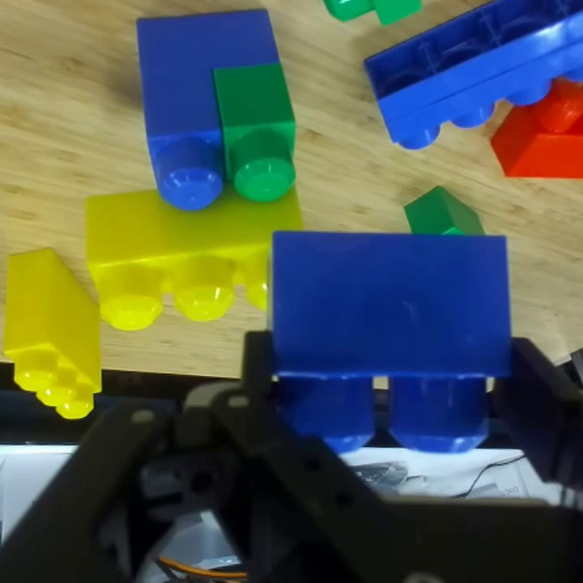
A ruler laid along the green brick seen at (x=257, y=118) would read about 0.060 m.
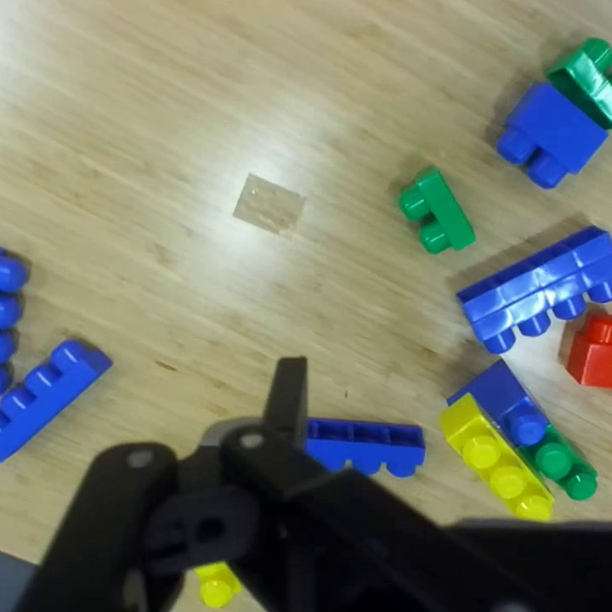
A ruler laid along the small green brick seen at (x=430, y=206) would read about 0.063 m.
